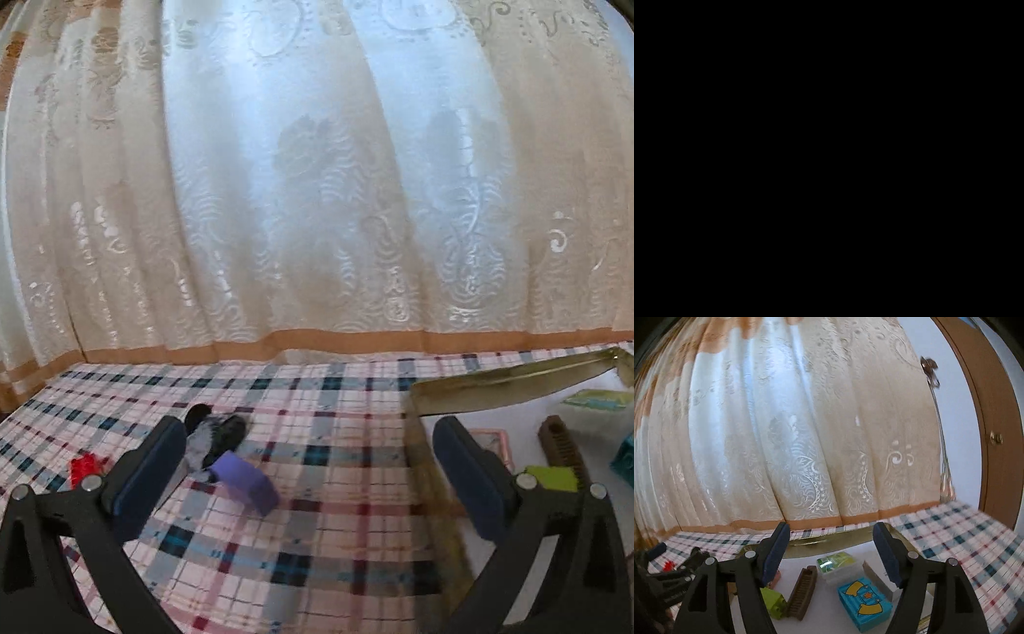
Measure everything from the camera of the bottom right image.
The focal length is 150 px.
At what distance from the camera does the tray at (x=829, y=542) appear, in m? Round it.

0.27 m.

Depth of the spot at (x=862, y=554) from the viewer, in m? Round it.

0.24 m.

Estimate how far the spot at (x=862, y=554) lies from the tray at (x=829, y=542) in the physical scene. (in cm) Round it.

7 cm.

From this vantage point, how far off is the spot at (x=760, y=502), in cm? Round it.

37 cm.

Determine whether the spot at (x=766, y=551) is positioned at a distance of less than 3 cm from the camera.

No.

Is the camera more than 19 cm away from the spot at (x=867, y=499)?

Yes.

